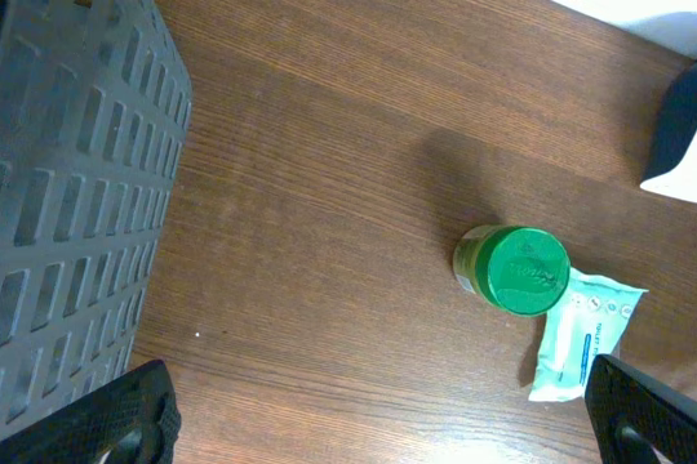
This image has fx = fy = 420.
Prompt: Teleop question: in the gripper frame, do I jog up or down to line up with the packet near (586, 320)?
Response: down

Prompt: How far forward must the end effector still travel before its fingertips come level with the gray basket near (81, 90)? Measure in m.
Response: 0.097 metres

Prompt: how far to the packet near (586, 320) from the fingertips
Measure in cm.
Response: 34.8 centimetres

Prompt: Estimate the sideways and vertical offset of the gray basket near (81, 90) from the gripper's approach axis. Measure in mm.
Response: 116 millimetres to the left, 51 millimetres up

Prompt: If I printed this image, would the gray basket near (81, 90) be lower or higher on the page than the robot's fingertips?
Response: higher

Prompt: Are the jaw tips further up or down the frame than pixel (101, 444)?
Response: up

